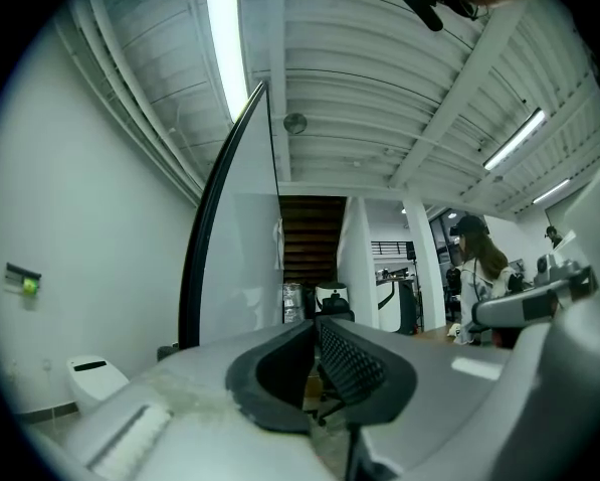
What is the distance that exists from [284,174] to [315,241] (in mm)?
1402

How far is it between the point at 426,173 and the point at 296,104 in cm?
216.3

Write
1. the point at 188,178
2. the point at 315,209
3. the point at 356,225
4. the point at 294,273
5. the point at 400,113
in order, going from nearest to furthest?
1. the point at 400,113
2. the point at 188,178
3. the point at 356,225
4. the point at 315,209
5. the point at 294,273

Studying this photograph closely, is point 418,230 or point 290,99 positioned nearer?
point 290,99

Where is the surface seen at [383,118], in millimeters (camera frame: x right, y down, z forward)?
(876, -1318, 1225)

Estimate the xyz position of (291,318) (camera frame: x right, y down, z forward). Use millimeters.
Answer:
(-137, 1246, 2271)

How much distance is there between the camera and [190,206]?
218.1 centimetres

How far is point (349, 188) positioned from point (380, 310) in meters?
1.82

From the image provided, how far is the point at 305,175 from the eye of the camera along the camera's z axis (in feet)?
6.64

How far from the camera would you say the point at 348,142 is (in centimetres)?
155.9

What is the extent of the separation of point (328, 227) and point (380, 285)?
1315 millimetres

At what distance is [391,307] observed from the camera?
1.88 metres

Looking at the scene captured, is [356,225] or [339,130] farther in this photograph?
[356,225]

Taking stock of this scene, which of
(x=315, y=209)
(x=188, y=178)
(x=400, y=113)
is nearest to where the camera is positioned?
(x=400, y=113)

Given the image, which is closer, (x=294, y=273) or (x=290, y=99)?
(x=290, y=99)

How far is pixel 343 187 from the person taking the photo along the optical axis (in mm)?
1995

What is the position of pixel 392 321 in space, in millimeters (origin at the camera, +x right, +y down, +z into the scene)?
(1304, 1164, 1795)

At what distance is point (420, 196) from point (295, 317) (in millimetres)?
2793

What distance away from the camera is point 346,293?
2.33m

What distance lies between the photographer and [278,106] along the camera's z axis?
3.495ft

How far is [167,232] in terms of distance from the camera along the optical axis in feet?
5.63

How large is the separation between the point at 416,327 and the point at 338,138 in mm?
2793

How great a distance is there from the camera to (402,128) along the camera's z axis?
50.46 inches
